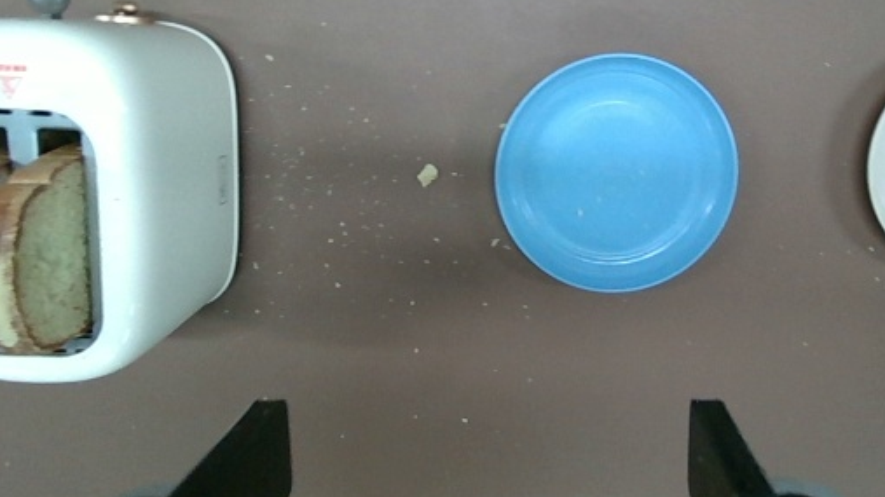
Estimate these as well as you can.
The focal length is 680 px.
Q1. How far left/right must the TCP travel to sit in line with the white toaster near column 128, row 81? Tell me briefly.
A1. Probably 0.230 m left.

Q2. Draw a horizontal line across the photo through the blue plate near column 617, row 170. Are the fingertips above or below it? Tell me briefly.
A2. In the photo, the fingertips are below the blue plate near column 617, row 170.

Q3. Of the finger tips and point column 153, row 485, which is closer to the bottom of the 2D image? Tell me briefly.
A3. Point column 153, row 485 is closer to the bottom edge than the finger tips.

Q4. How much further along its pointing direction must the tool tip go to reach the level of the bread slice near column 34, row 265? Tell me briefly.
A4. About 0.191 m along the axis.

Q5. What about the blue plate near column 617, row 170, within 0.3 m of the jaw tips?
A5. No

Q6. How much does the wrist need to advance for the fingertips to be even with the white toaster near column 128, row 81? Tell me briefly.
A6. 0.240 m from the fingertips.

